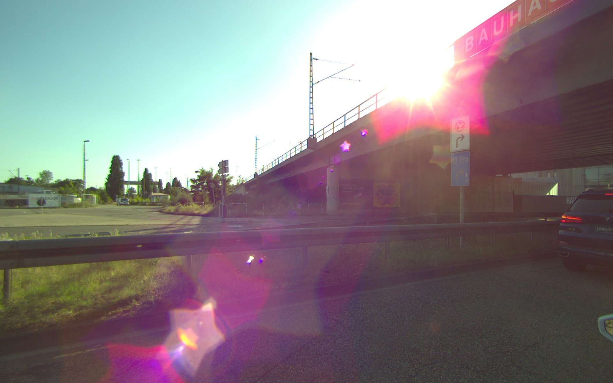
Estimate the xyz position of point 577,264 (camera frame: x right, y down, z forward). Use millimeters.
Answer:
(5725, 1438, 6693)

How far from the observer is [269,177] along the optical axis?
219 feet

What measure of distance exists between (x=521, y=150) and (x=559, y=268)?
69.1ft

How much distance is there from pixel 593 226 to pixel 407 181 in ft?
95.6

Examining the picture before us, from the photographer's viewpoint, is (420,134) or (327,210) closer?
(420,134)

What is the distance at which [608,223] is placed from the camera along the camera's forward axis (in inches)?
228

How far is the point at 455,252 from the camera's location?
23.2ft

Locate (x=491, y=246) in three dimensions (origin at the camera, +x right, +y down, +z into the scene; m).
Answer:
(4.63, 1.29, 7.96)

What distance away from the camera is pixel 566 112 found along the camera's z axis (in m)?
13.3

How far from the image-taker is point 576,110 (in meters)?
13.1

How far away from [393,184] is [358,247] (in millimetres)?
27493

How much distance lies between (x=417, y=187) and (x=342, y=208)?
32.6ft

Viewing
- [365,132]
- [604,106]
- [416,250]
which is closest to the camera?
[416,250]

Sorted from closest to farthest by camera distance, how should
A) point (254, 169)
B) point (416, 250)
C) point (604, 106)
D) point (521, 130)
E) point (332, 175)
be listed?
1. point (416, 250)
2. point (604, 106)
3. point (521, 130)
4. point (332, 175)
5. point (254, 169)

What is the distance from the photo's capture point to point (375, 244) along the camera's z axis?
8.33m

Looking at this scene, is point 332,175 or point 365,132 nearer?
point 365,132

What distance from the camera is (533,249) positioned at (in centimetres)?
820

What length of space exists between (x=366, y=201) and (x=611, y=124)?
19.3m

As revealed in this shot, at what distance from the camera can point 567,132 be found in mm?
17505

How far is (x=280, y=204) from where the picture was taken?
3286 cm

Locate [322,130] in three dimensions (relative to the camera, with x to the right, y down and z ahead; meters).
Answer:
(1.23, -5.61, 28.76)

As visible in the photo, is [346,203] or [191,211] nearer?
[191,211]

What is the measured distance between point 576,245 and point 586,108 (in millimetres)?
9876
